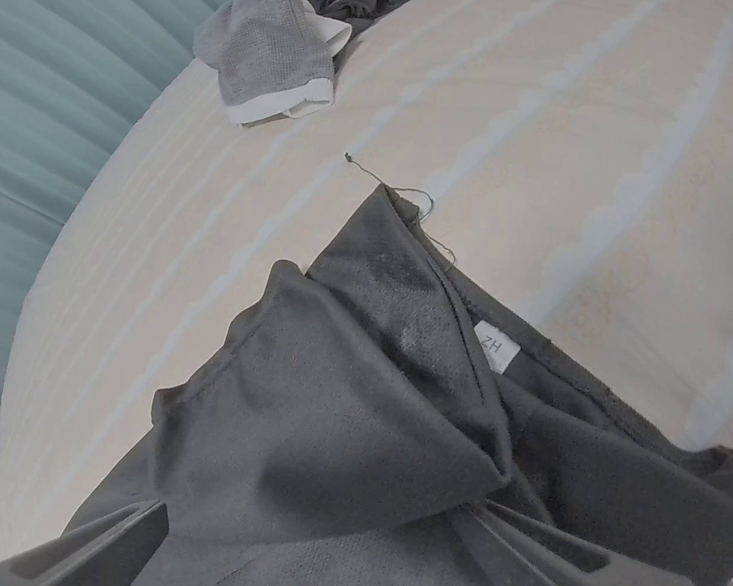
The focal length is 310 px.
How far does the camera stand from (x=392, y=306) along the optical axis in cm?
14.0

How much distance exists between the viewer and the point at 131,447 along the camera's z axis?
0.573ft

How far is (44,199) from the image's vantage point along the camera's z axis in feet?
3.059

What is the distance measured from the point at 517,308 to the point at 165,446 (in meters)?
0.203

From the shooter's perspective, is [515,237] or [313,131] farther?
[313,131]

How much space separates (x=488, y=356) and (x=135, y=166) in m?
0.712

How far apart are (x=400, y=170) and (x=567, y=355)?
0.132m

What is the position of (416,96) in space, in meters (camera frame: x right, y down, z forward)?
(0.040, -0.141, 0.211)

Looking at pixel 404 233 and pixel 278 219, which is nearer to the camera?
pixel 404 233

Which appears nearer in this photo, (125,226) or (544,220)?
(544,220)

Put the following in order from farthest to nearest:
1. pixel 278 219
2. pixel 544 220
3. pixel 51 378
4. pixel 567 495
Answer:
pixel 51 378 → pixel 278 219 → pixel 544 220 → pixel 567 495

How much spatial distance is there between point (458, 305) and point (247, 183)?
0.682 ft

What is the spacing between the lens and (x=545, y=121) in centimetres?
16.0

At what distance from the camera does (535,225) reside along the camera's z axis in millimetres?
137

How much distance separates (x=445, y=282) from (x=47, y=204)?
1760 millimetres

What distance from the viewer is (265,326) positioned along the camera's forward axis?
16.5 cm

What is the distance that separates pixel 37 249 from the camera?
1.002 m

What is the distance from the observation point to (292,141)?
0.249 m

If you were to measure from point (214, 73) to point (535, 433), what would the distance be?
0.751m

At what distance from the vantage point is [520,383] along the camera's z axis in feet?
0.353

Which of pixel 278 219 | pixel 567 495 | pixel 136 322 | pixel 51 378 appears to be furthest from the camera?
pixel 51 378

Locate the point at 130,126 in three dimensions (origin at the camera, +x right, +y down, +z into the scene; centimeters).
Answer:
(-99.2, -80.6, 105.9)

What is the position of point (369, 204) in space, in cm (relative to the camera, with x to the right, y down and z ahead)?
(0.3, -4.8, 16.7)
